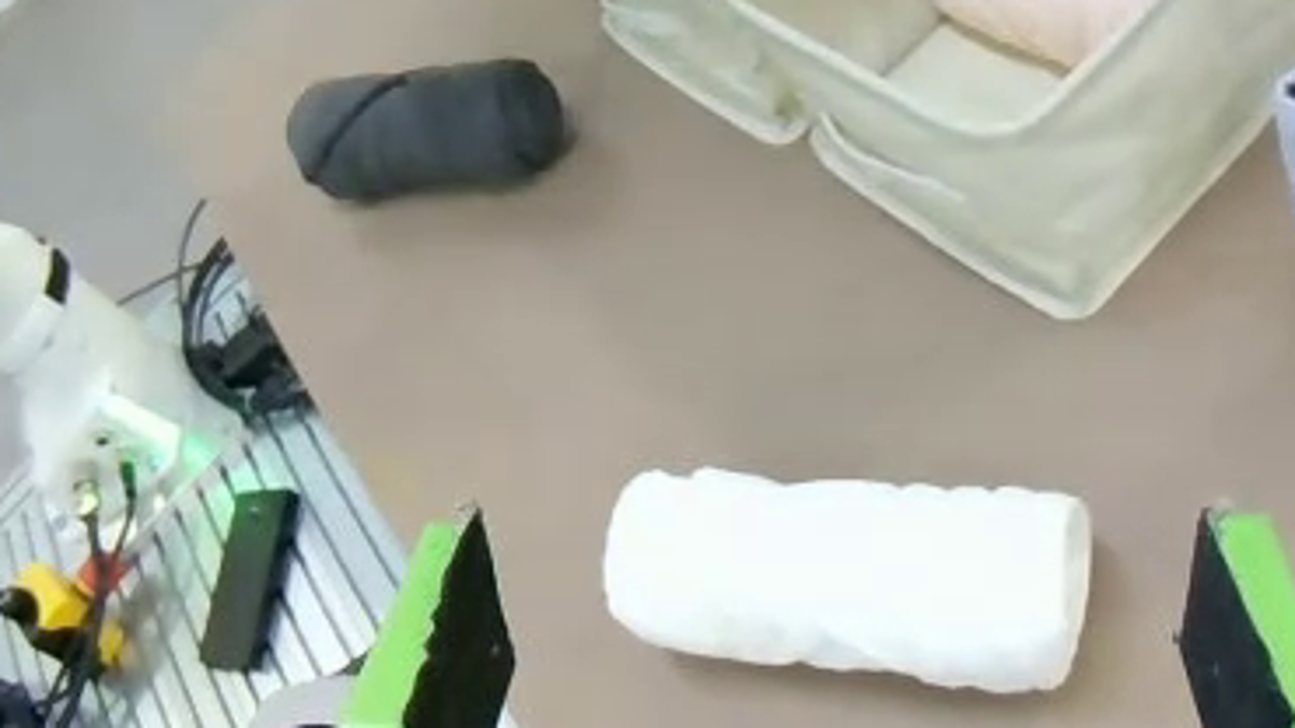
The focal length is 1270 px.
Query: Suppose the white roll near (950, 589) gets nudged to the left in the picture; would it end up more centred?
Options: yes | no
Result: yes
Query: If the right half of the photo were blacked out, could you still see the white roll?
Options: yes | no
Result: no
